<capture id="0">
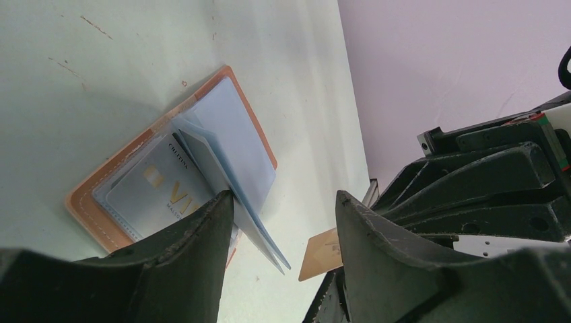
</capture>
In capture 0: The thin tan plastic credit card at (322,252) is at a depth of 18.1 cm.
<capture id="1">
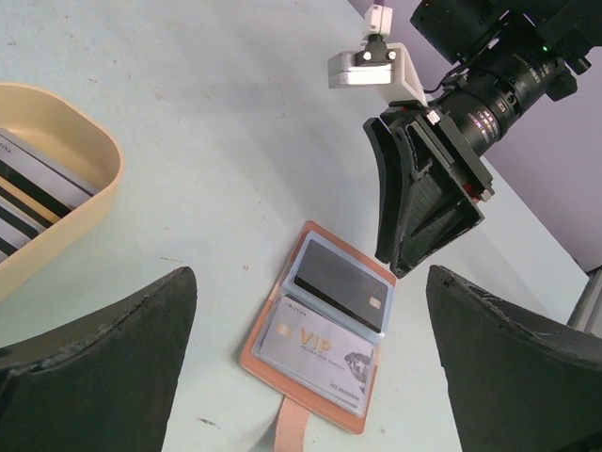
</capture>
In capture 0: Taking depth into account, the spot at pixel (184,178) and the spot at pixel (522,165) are 18.5 cm apart.
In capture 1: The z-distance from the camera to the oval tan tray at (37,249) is 22.8 cm.
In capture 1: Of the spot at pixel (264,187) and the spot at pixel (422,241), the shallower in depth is the spot at pixel (422,241).
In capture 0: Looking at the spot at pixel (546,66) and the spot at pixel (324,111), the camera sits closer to the spot at pixel (324,111).
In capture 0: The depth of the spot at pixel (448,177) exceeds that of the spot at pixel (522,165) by 2.8 cm.
